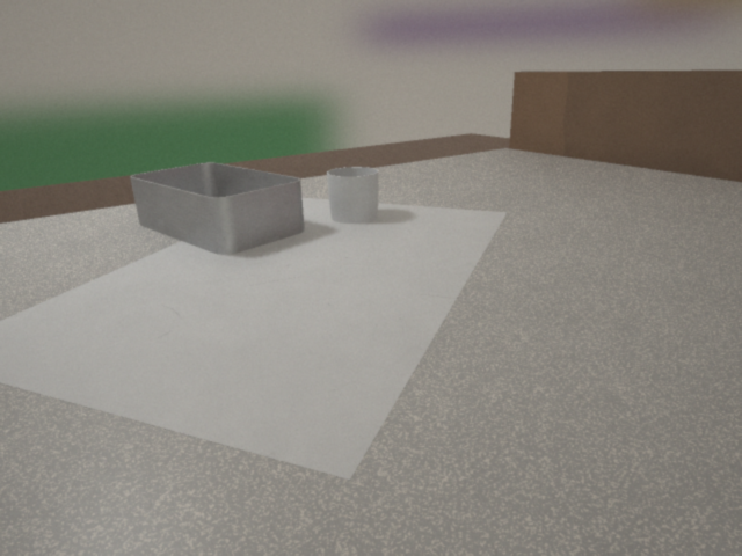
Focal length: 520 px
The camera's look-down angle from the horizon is 22°.
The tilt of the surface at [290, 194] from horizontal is 90°.
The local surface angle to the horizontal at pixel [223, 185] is 90°.
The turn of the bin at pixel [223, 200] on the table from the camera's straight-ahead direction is 47°.
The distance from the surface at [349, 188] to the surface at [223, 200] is 0.138 meters.
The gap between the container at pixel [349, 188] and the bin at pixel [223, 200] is 0.037 meters.
